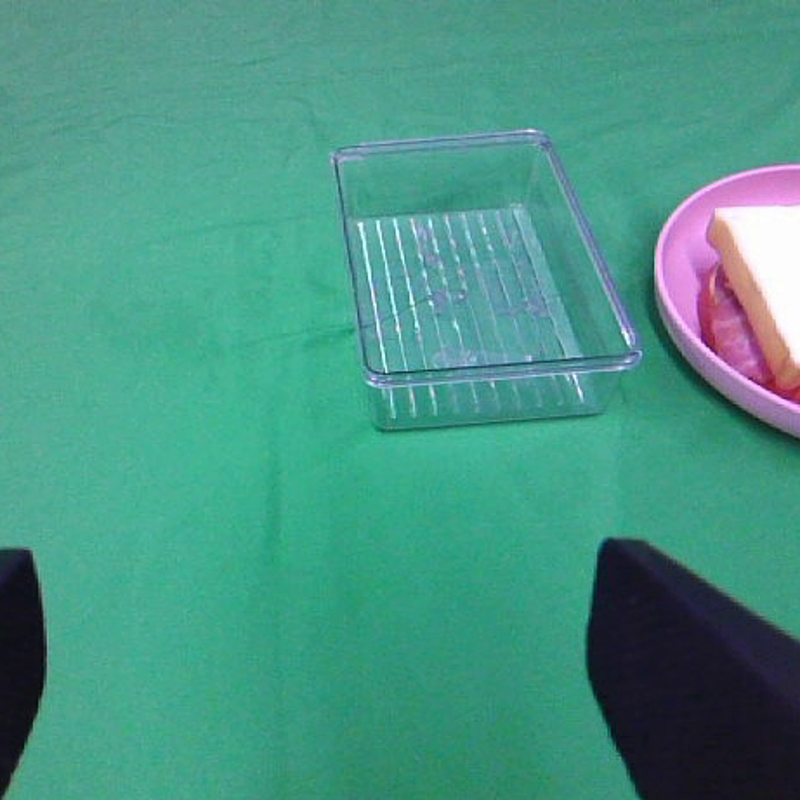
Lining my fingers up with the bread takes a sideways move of 250 mm right.
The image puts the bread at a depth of 439 mm.
